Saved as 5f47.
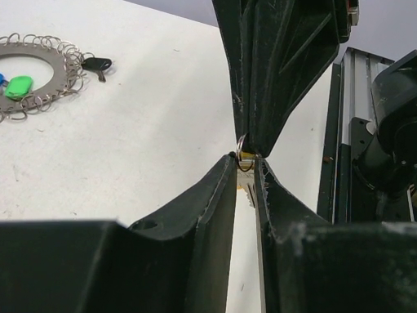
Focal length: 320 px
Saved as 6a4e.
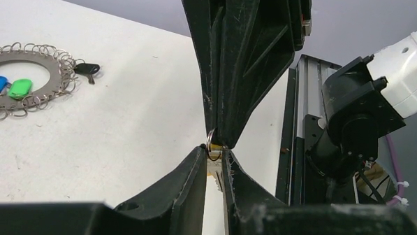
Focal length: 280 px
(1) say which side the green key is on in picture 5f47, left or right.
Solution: left
